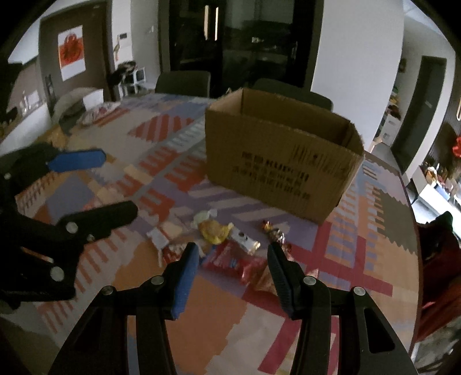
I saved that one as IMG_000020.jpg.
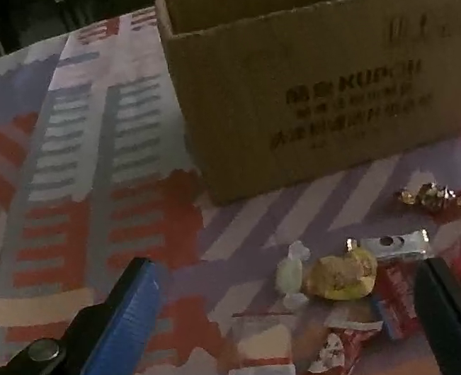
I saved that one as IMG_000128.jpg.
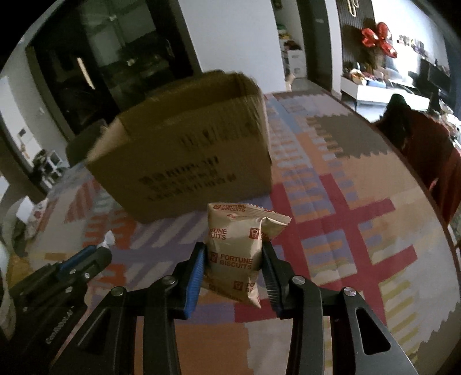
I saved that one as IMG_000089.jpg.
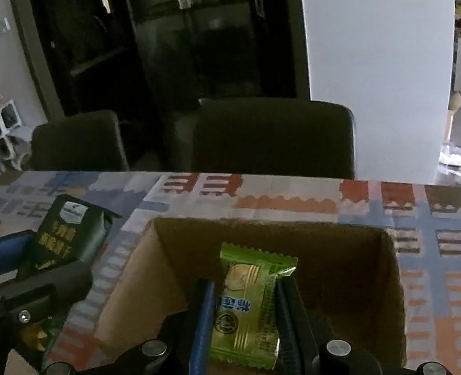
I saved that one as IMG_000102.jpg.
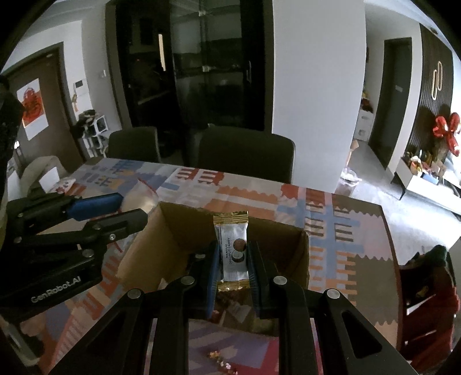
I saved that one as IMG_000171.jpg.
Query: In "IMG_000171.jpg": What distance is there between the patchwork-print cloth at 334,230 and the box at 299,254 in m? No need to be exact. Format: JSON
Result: {"result_m": 0.23}
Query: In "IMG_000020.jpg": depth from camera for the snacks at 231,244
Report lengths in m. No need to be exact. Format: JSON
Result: {"result_m": 0.25}
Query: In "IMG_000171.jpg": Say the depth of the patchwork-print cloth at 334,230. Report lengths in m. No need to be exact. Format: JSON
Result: {"result_m": 0.40}
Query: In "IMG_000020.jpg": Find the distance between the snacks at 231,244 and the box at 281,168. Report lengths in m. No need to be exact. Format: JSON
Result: {"result_m": 0.13}
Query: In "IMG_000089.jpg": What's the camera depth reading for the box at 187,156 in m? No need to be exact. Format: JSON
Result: {"result_m": 0.19}
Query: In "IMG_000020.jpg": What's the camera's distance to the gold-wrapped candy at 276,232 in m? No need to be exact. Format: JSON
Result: {"result_m": 0.26}
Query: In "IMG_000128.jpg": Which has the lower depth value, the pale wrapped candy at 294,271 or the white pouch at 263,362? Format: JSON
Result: {"result": "white pouch"}
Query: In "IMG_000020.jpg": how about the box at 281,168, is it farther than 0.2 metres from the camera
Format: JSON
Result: {"result": true}
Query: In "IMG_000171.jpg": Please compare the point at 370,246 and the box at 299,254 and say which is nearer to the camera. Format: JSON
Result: {"result": "box at 299,254"}
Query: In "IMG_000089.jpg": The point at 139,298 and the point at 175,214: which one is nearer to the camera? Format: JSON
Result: {"result": "point at 139,298"}
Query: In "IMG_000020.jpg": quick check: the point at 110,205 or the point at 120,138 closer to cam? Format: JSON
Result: {"result": "point at 110,205"}
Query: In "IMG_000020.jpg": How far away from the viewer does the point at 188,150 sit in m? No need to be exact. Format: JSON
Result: {"result_m": 0.42}
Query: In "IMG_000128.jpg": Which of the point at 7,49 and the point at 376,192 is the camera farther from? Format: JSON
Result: {"result": "point at 7,49"}
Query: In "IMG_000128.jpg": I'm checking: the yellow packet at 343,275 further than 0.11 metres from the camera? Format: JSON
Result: {"result": true}
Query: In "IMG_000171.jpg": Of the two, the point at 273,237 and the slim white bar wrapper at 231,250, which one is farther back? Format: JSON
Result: {"result": "point at 273,237"}
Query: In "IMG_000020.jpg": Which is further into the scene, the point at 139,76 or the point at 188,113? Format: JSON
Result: {"result": "point at 139,76"}
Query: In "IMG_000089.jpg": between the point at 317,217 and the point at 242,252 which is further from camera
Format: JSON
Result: {"result": "point at 317,217"}
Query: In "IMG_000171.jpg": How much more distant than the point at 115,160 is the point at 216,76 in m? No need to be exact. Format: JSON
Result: {"result_m": 0.38}
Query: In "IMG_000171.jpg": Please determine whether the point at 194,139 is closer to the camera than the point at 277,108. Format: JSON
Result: {"result": false}
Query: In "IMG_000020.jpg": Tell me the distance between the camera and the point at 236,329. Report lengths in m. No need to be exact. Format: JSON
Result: {"result_m": 0.18}
